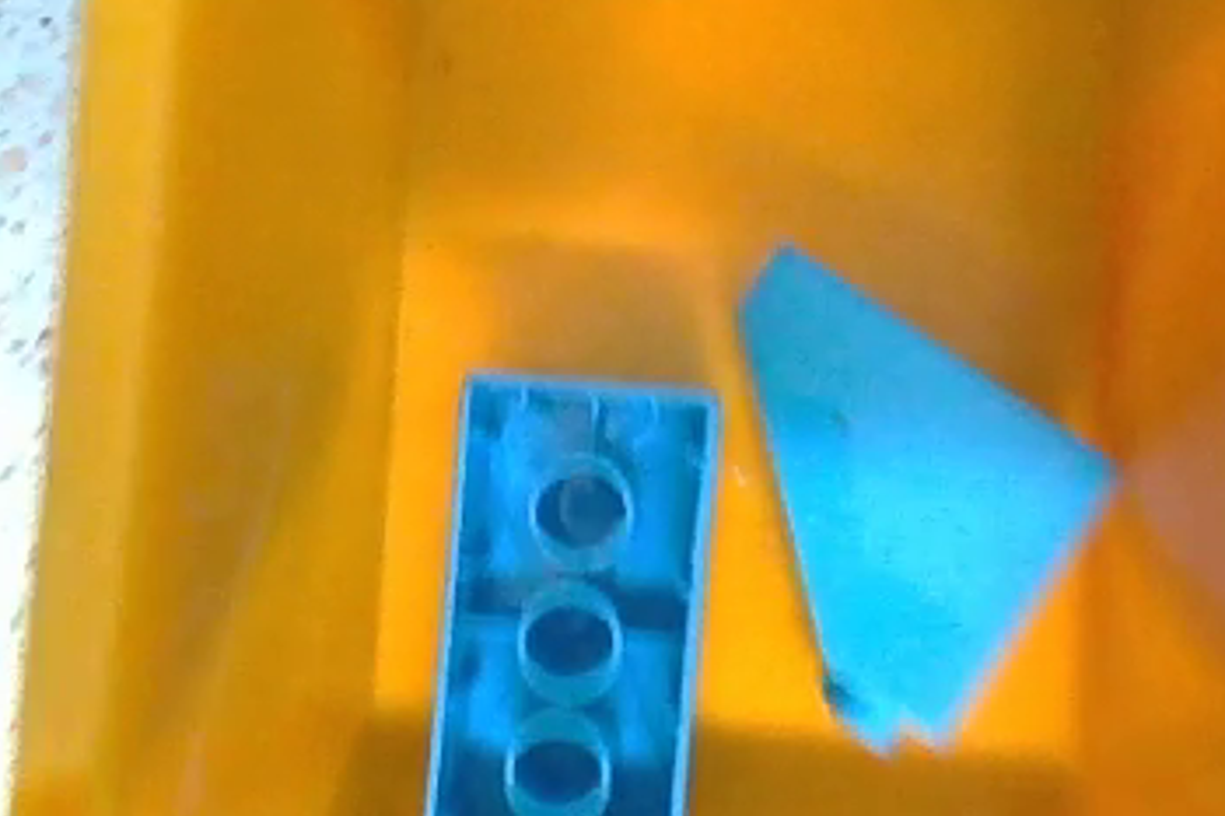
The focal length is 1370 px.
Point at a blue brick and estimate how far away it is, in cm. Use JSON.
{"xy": [586, 478], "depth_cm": 16.5}
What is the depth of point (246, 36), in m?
0.132
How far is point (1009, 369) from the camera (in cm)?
18.7
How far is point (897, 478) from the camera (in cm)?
15.6
